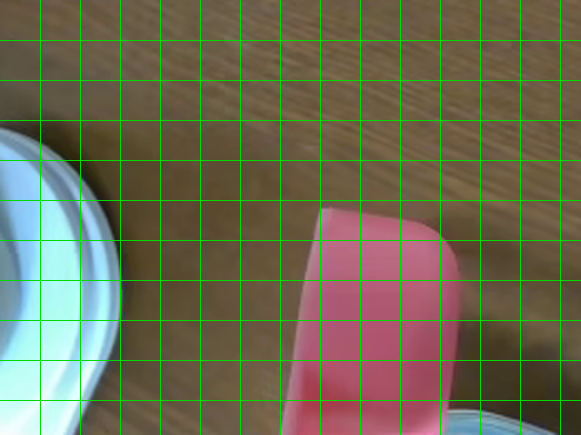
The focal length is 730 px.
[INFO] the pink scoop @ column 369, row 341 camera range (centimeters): 11.8
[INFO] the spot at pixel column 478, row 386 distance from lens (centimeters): 30.6
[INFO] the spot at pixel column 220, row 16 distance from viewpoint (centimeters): 34.1
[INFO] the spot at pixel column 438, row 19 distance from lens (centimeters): 31.8
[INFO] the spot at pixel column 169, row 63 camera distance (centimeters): 34.6
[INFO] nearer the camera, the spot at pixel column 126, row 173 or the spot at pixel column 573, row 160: spot at pixel column 573, row 160
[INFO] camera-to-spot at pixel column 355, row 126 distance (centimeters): 32.4
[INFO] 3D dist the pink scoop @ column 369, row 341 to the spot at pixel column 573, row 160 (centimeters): 21.6
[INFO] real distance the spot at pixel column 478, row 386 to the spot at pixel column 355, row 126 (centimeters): 12.4
